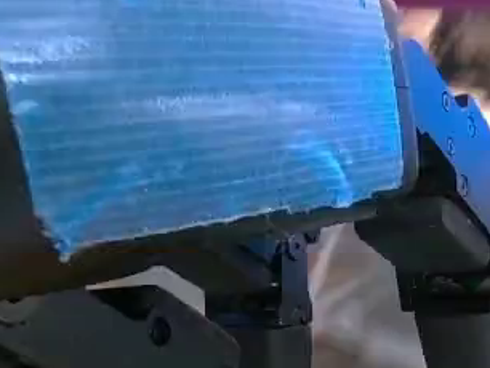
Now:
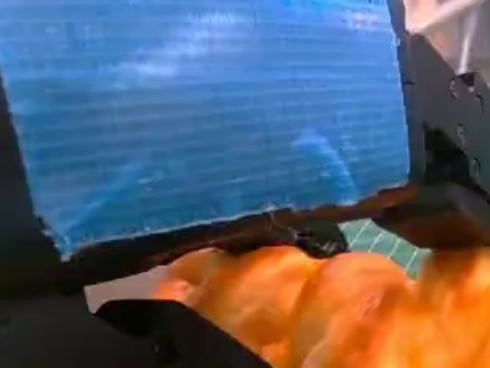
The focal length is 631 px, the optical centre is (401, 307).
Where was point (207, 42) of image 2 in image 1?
moved
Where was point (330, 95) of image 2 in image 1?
moved
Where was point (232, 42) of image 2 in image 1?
moved
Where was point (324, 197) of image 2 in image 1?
on the gripper
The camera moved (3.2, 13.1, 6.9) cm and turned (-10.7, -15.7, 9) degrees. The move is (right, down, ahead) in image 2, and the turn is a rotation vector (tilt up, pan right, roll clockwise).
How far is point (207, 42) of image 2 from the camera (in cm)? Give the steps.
Match in image 1: it moved, so can't triangulate
Estimated depth ≈ 6.2 cm
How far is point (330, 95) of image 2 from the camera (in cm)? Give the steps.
Match in image 1: it moved, so can't triangulate
Estimated depth ≈ 7.3 cm
